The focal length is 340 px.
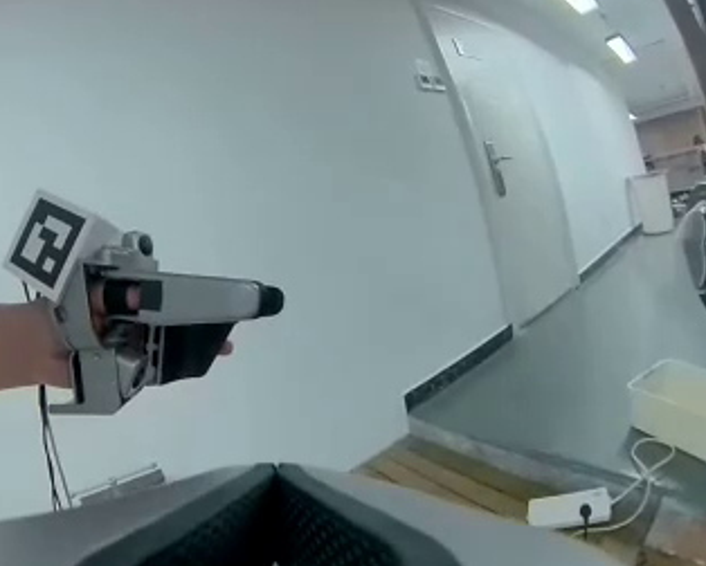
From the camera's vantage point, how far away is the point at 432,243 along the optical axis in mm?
1612

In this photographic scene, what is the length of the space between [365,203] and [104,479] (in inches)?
54.25

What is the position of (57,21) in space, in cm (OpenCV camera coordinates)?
(-97.5, -95.9, 73.6)

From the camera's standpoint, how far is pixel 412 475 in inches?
45.80

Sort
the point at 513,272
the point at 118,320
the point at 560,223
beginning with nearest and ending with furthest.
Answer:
the point at 118,320 < the point at 513,272 < the point at 560,223

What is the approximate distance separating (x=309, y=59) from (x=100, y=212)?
3.478 ft

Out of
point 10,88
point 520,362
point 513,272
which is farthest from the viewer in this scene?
point 513,272

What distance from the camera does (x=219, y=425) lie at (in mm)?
983

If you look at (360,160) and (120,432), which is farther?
(360,160)

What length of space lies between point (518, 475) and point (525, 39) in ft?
11.28

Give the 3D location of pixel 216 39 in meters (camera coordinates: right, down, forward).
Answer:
(-0.482, -0.954, 1.081)

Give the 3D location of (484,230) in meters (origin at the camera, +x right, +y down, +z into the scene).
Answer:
(0.732, -0.292, 1.873)

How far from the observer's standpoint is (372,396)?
1.34 m

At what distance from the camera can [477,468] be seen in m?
1.11

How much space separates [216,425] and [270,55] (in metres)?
1.42

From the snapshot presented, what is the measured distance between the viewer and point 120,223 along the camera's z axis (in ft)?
2.83

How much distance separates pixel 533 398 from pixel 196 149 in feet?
5.16

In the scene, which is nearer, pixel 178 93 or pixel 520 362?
pixel 178 93

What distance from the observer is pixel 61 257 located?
16.6cm

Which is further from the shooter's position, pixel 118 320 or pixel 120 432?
pixel 120 432

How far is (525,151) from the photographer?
2284 mm

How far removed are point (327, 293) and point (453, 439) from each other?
740mm

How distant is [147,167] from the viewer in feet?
3.02
